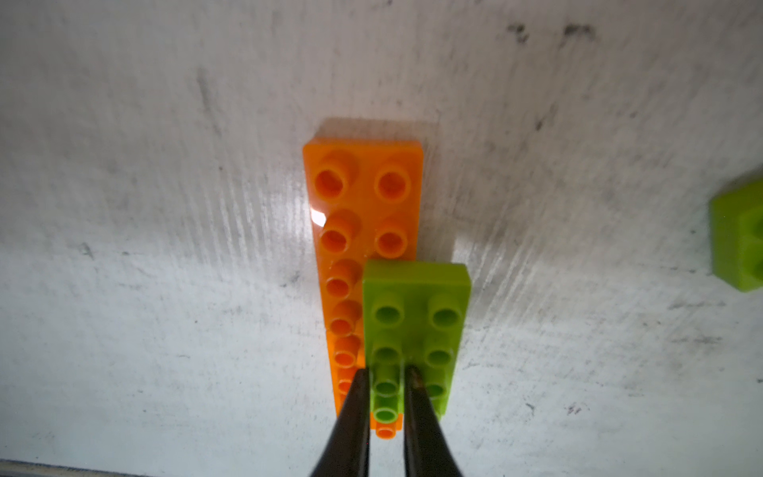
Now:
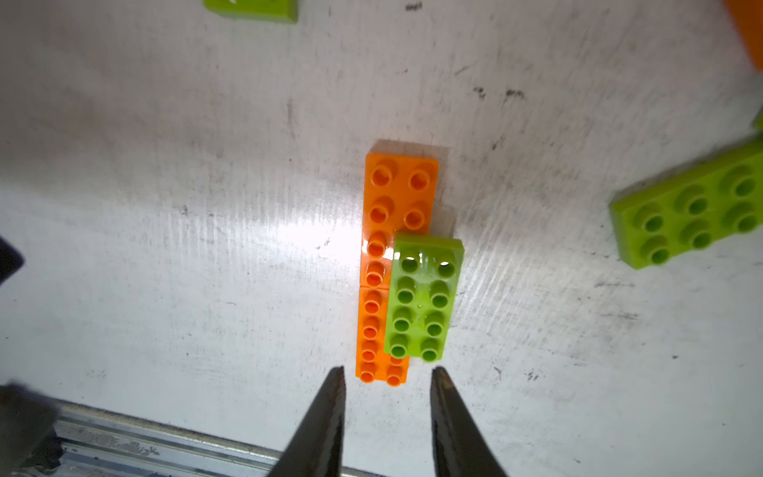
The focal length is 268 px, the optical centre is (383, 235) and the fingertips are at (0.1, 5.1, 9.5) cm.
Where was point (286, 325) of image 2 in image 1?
[259, 375]
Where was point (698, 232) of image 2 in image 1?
out of view
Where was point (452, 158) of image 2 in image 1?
[472, 148]
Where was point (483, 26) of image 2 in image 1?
out of view
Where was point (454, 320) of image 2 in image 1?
[474, 360]
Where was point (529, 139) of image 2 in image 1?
[598, 109]
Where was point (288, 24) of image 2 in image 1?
out of view
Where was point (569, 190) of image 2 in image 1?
[651, 185]
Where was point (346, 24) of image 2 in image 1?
out of view
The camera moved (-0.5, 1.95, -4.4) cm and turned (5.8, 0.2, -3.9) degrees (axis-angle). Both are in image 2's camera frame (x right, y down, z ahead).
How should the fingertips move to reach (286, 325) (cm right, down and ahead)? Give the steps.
Match in image 1: (259, 375)
Lens distortion: small
With the camera's turn undone = (259, 375) rotated by (-5.8, -0.2, 3.9) degrees = (240, 402)
Parallax in y = 402 − 325 = 77 px
Pixels from centre = 402 − 235 = 167 px
Depth = (focal length × move down − pixels from centre × move ahead) / parallax = (268 × 1.95 − 167 × (-4.4)) / 77 = (522.6 − (-734.8)) / 77 = 1257.4 / 77 = 16.3 cm
Right of the camera ≈ -5.9 cm
Down from the camera ≈ 5.2 cm
From the fingertips = (right, down, depth) − fingertips = (-5.9, 5.2, 16.3) − (0.1, 5.1, 9.5) = (-6.0, 0.1, 6.8) cm
Is that point where the fingertips would close? no
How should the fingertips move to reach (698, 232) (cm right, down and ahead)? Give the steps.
Match in image 1: out of view, so can't triangulate
Depth ≈ 11.5 cm
Right of the camera = (x − centre x) × depth / focal length = (698 − 383) × 11.5 / 268 = 13.5 cm
Down from the camera = (y − centre y) × depth / focal length = (232 − 235) × 11.5 / 268 = -0.1 cm
From the fingertips = (right, down, depth) − fingertips = (13.5, -0.1, 11.5) − (0.1, 5.1, 9.5) = (13.4, -5.2, 2.0) cm
Is that point where the fingertips would close? no
